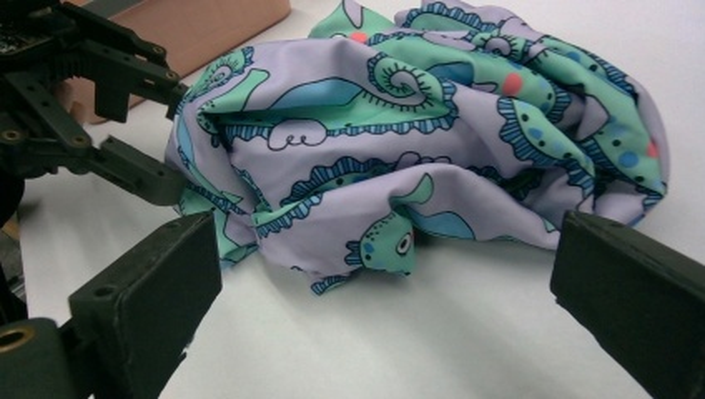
the point at (321, 45) distance from lens: 5.5 inches
the cloth at (433, 125) distance from lens: 5.4 inches
the point at (243, 325) distance from lens: 6.6 inches
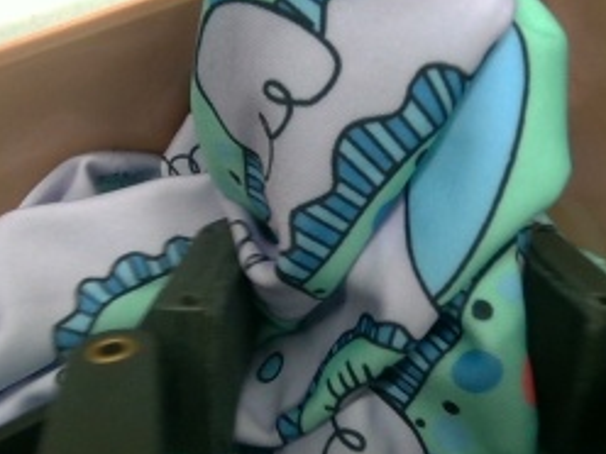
the point at (326, 418) distance from lens: 3.1 inches
the point at (54, 360) distance from lens: 3.3 inches
the crumpled patterned cloth at (372, 164) distance from lens: 2.6 inches
